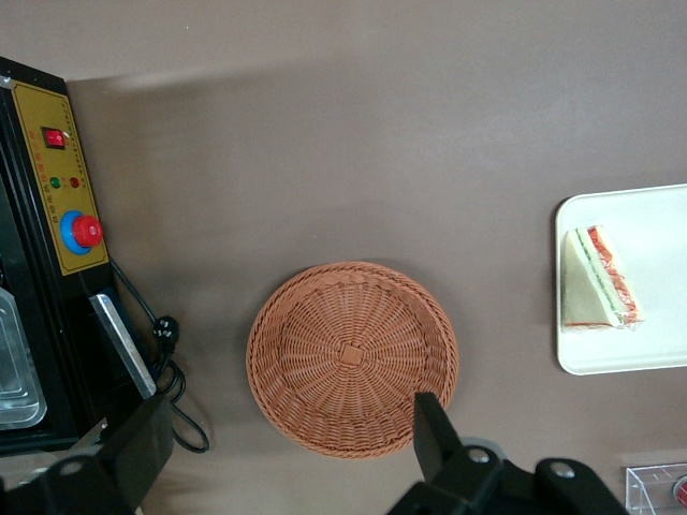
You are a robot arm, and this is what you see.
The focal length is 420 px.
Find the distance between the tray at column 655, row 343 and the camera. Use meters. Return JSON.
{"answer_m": 0.605}
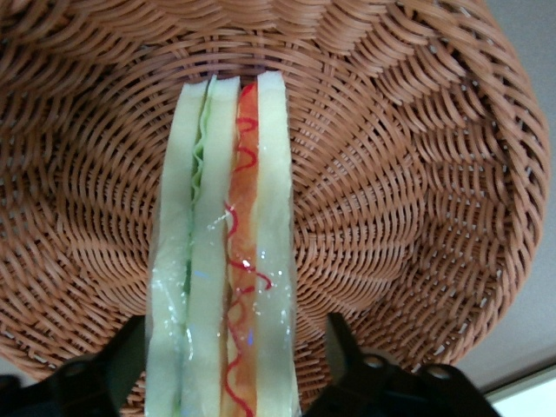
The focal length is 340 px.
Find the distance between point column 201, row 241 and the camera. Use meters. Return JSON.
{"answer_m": 0.125}
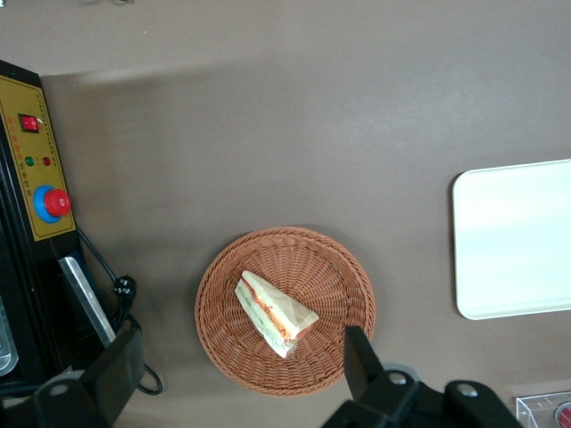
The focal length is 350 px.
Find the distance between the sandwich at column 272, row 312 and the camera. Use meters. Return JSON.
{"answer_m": 0.518}
